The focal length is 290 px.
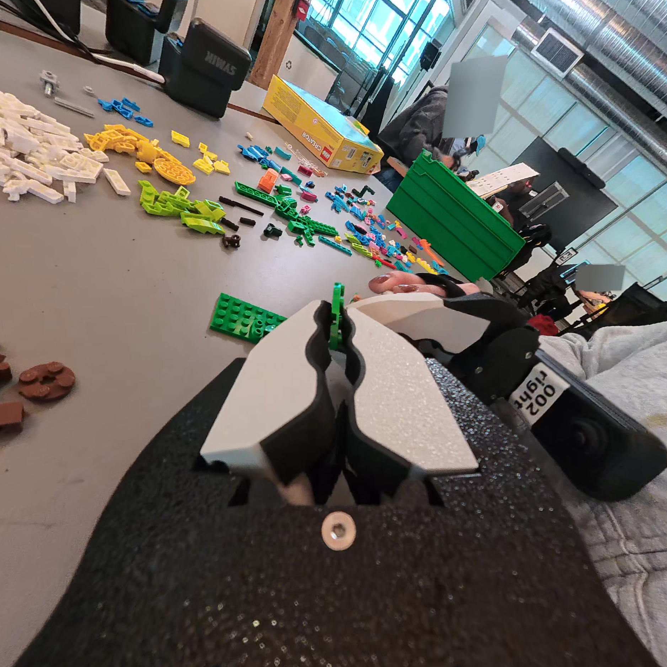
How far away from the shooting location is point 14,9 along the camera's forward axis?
27.0 centimetres

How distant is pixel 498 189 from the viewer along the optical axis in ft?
7.196

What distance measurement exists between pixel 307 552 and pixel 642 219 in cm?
753.0

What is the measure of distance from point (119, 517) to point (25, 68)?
373 millimetres

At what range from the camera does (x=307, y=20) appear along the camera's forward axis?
4.245 meters

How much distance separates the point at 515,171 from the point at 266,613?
3005mm

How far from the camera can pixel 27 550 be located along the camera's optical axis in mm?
89

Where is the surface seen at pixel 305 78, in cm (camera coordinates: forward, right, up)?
(372.5, -37.5, 334.9)

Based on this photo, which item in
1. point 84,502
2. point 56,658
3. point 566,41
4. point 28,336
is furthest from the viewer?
point 566,41

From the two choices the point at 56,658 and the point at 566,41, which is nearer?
the point at 56,658

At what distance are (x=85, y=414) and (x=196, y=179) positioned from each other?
24.2 centimetres

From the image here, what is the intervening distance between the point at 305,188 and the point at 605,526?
17.18 inches

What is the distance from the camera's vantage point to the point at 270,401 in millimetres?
79

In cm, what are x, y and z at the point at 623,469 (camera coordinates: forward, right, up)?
(13.8, 14.0, -6.5)

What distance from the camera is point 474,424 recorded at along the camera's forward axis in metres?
0.073

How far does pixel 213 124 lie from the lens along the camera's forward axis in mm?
381

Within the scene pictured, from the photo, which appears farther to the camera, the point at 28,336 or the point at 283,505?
the point at 28,336

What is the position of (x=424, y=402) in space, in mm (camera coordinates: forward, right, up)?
(79, 25, -19)

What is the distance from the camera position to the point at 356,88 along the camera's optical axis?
14.999 ft

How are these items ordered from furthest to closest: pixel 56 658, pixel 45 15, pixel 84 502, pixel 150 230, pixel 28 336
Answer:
pixel 45 15 → pixel 150 230 → pixel 28 336 → pixel 84 502 → pixel 56 658

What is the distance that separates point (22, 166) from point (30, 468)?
175mm

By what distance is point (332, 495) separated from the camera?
154 mm

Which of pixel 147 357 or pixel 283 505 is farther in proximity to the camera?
pixel 147 357
